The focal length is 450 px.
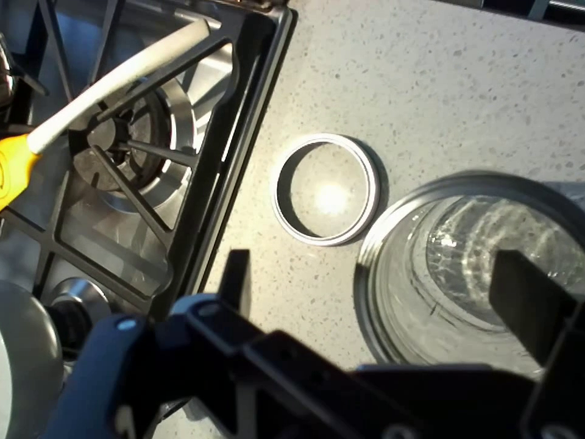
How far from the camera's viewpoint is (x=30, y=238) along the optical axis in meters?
0.485

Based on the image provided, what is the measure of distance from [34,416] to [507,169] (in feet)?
1.413

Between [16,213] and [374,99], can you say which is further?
[16,213]

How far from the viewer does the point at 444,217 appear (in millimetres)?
313

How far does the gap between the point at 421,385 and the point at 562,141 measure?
26.2 centimetres

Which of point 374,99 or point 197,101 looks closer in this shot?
point 374,99

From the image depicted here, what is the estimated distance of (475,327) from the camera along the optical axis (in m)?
0.305

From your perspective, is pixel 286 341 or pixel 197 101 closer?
pixel 286 341

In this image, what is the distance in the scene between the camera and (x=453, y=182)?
0.181 m

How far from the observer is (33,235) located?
1.448 ft

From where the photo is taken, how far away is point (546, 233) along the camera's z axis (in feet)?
0.935

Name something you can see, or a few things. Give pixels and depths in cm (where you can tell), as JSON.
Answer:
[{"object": "tall clear-glass jar", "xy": [458, 299]}, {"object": "pale speckled-stone bench", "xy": [440, 80], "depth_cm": 32.1}, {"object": "black-grated steel stove", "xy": [92, 266], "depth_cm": 40.9}]

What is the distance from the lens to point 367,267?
19.3 cm

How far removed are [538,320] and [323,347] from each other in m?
0.246

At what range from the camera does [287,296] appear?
1.226ft

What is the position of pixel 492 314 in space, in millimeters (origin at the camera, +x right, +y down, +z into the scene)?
(133, 64, 300)

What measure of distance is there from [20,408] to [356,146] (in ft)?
1.141

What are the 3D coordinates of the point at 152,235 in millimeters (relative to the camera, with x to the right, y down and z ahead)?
(-147, 17, 466)
